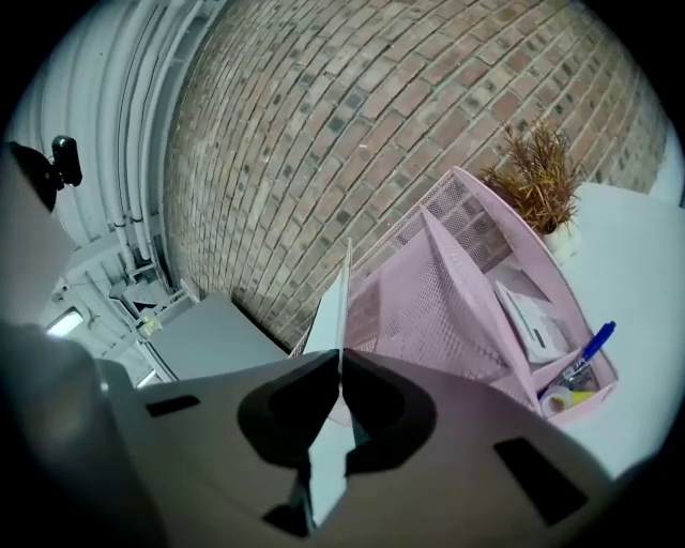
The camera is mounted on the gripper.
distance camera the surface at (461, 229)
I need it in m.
0.354 metres
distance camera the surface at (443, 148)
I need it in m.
0.289 metres
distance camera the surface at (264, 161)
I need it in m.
0.456 metres
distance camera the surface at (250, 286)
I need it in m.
0.783 metres
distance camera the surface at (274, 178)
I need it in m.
0.474 metres
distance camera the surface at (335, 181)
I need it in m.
0.418 metres
